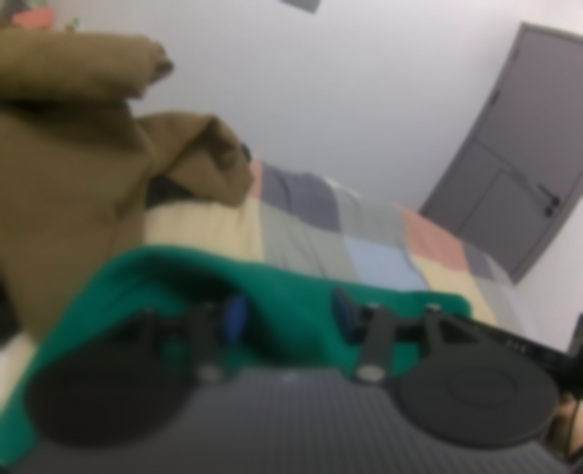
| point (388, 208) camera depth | 23.7 inches |
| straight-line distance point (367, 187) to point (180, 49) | 54.1 inches |
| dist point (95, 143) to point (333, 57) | 52.7 inches |
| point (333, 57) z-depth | 46.7 inches |
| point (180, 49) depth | 41.9 inches |
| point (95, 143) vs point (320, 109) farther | Point (320, 109) |
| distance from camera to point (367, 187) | 66.9 inches |
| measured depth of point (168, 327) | 3.8 inches |
